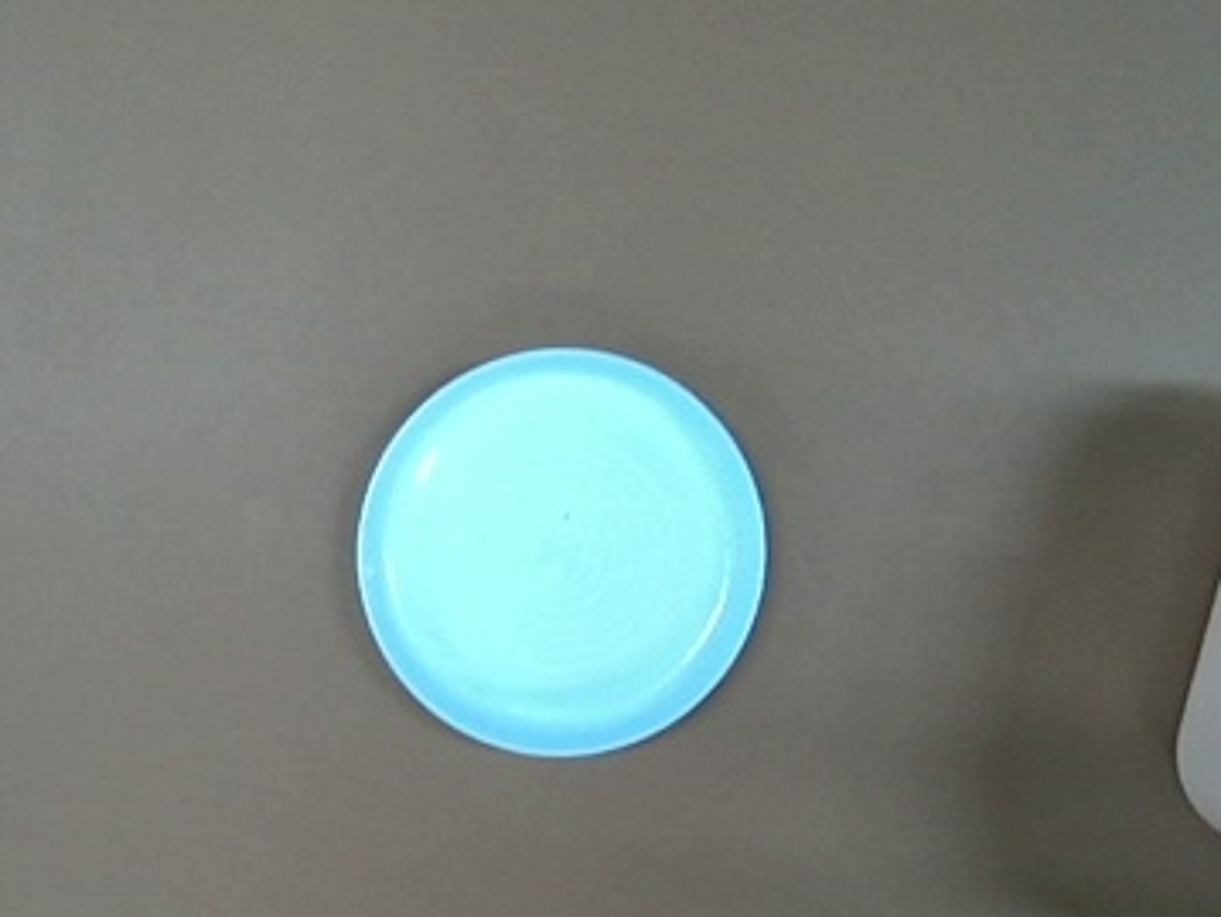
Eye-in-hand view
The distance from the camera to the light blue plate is 61.6 cm.
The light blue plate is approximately 18.6 cm in width.
